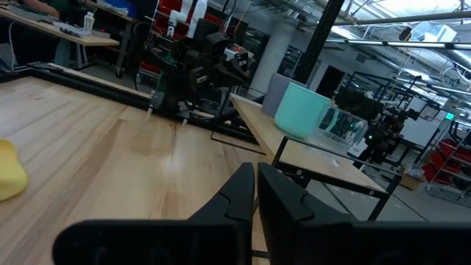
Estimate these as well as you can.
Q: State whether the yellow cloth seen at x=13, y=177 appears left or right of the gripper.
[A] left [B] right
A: A
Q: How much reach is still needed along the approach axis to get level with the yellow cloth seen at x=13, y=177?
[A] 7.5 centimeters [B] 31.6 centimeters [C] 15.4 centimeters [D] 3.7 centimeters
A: C
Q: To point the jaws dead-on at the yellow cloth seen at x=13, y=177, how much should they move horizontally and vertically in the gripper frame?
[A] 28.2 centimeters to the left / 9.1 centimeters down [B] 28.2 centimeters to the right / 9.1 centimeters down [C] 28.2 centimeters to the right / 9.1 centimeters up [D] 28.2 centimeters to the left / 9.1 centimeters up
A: A
